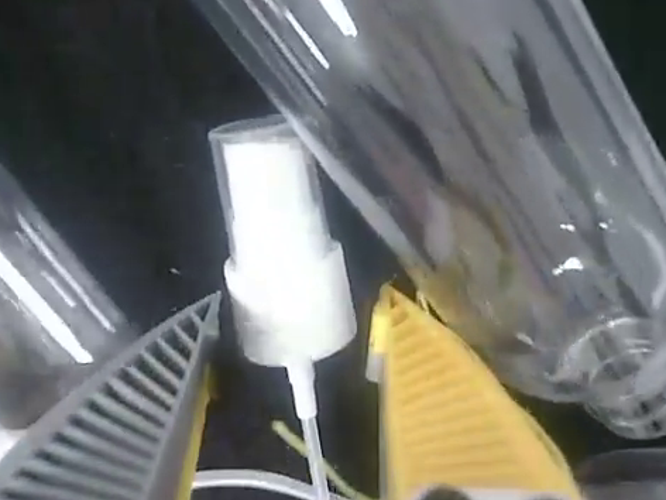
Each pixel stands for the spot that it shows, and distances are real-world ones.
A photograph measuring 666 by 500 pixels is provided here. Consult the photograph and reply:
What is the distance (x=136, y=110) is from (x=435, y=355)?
0.072 m

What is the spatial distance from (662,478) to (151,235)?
12.7 cm

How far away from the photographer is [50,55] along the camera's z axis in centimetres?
11.7

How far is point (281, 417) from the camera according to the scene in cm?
14.7

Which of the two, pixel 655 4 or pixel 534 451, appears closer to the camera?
pixel 534 451

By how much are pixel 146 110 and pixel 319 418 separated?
78 millimetres

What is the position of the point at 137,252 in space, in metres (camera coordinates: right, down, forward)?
(-0.041, 0.000, 0.131)

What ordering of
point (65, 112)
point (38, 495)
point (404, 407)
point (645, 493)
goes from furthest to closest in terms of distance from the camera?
1. point (645, 493)
2. point (65, 112)
3. point (404, 407)
4. point (38, 495)

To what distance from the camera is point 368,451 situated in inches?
5.98

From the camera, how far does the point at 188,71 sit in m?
0.119

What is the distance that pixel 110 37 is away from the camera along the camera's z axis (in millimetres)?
116

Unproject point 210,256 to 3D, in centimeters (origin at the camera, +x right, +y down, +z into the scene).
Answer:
(-2.5, 0.1, 13.2)

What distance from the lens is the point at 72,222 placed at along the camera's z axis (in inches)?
5.08

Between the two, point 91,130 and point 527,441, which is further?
point 91,130

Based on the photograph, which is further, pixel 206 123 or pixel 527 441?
pixel 206 123

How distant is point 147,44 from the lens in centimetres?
11.7

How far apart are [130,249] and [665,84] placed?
0.108m

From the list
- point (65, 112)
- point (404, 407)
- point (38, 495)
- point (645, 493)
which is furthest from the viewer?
point (645, 493)

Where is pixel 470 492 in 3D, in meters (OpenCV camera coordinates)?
(0.017, 0.030, 0.081)

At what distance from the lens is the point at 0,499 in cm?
7.9

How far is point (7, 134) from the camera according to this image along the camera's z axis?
122 mm

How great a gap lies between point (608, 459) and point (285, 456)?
0.244ft

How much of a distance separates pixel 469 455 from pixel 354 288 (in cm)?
5.3
